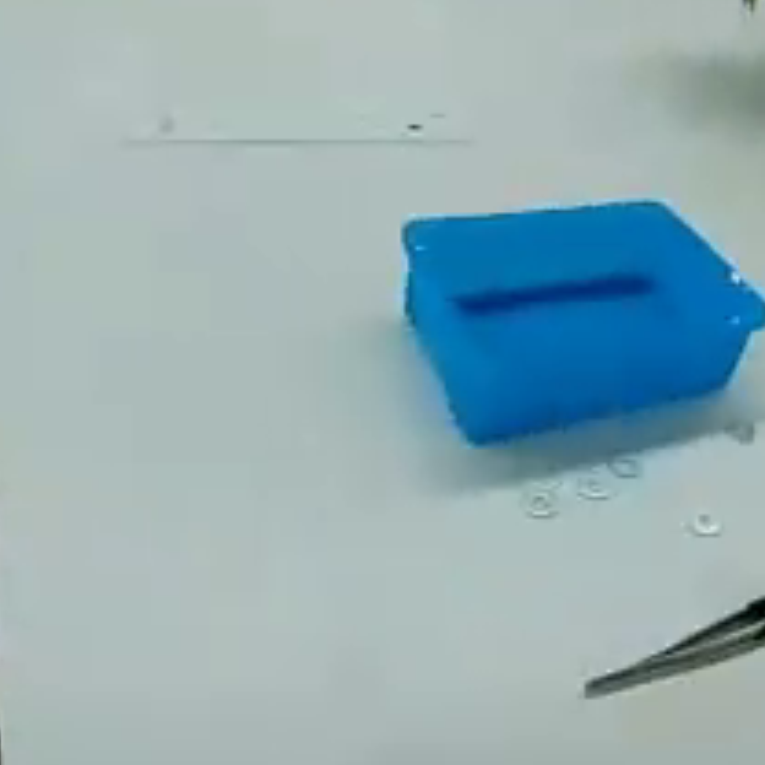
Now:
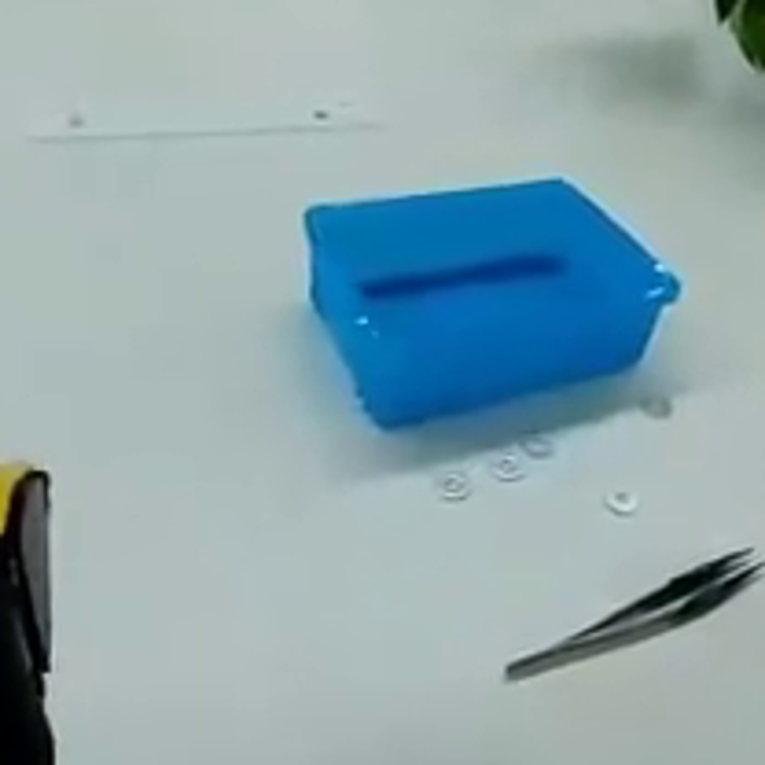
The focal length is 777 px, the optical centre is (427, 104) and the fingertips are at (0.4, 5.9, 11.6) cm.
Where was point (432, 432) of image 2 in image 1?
[522, 448]
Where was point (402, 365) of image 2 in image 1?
[495, 381]
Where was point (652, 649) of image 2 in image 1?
[730, 669]
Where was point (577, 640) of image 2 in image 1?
[658, 659]
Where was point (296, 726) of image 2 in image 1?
[374, 734]
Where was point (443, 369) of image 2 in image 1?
[534, 386]
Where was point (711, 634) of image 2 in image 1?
out of view
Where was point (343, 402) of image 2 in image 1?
[435, 416]
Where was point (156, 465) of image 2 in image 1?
[243, 473]
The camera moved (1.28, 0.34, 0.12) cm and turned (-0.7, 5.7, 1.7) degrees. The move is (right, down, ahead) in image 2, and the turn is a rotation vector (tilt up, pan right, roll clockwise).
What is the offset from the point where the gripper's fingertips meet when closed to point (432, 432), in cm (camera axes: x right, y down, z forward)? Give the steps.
In image 1: (522, 448)
Lens distortion: too large to triangulate
Depth ≈ 33.9 cm
Right of the camera ≈ 0.2 cm
Down from the camera ≈ 15.2 cm
Offset = (right, down, depth) − fingertips = (0.2, 15.2, 33.9) − (0.4, 5.9, 11.6) = (-0.2, 9.3, 22.3) cm
Between the fingers? no
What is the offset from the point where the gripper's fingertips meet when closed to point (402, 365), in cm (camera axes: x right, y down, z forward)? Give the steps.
In image 1: (495, 381)
Lens distortion: too large to triangulate
Depth ≈ 31.8 cm
Right of the camera ≈ -1.1 cm
Down from the camera ≈ 11.1 cm
Offset = (right, down, depth) − fingertips = (-1.1, 11.1, 31.8) − (0.4, 5.9, 11.6) = (-1.5, 5.2, 20.2) cm
Between the fingers? no
